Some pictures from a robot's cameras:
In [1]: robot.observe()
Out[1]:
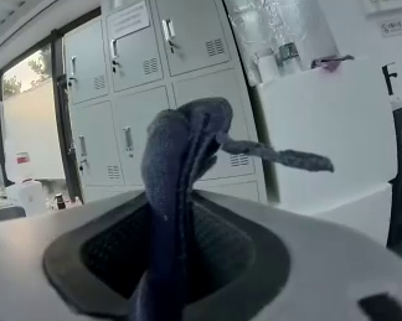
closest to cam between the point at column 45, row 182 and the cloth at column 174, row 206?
cloth at column 174, row 206
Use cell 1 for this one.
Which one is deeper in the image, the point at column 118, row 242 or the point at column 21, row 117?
point at column 21, row 117
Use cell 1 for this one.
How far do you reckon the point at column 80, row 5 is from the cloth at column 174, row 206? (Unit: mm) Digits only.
2244
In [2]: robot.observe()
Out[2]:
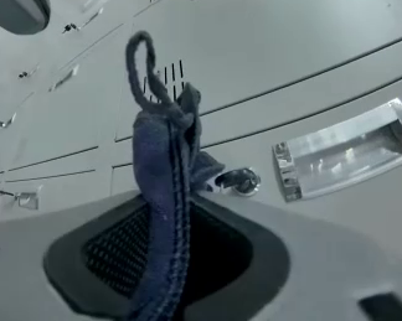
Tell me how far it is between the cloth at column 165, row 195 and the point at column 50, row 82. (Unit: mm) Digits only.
552
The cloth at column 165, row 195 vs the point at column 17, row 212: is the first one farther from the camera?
no
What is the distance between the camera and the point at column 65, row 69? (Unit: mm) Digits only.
373
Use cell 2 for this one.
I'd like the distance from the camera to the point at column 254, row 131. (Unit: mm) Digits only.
149
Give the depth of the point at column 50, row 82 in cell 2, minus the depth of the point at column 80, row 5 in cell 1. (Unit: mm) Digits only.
-803
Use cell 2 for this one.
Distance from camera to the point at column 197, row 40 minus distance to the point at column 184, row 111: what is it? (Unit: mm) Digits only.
91
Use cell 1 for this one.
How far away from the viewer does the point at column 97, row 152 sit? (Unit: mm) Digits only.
863
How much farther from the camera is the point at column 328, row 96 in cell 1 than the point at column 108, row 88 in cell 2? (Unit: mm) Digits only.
344
